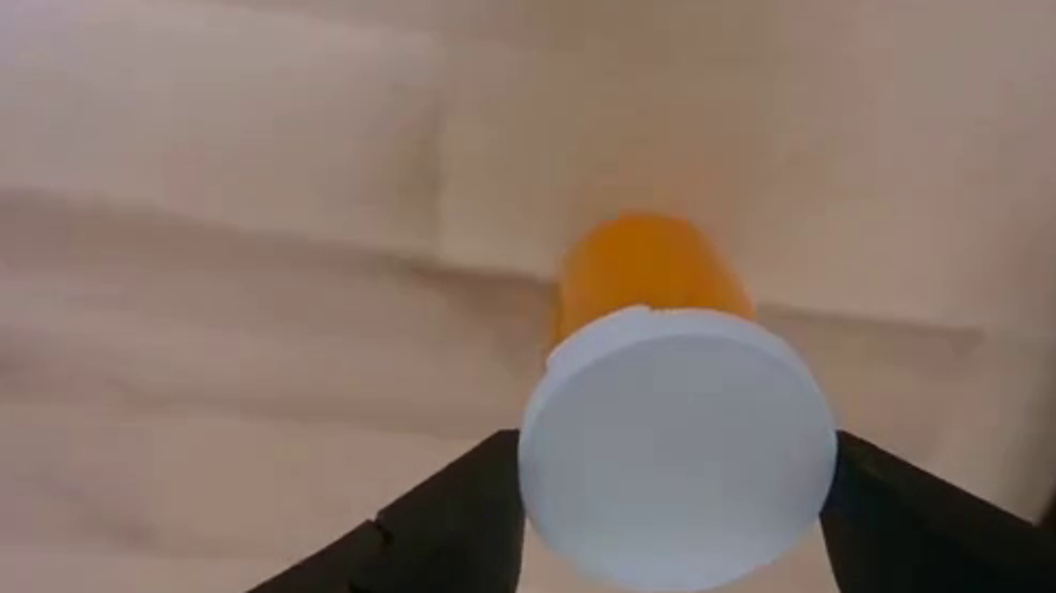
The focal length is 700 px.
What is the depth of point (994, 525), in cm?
7.3
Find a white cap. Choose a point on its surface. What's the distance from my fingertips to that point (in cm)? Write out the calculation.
Where the fingertips would meet: pixel (679, 455), depth ≈ 10.9 cm
White cap: pixel (677, 419), depth ≈ 9.0 cm
Ahead = object depth - fingertip depth = 9.0 - 10.9 = -1.9 cm
Right of the fingertips ≈ -0.2 cm
Down from the fingertips ≈ -0.8 cm
Total distance = sqrt(ahead^2 + right^2 + down^2) = sqrt((-1.9)^2 + (-0.2)^2 + (-0.8)^2) = 2.1 cm
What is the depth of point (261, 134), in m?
0.136
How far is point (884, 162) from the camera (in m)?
0.143
